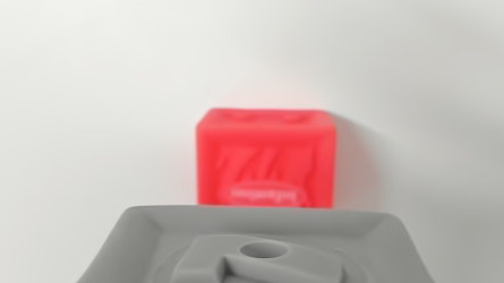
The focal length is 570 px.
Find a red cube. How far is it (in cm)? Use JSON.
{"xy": [262, 156], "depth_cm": 21.6}
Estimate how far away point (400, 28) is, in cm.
25.3
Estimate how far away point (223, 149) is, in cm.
21.6
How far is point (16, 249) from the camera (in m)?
0.28
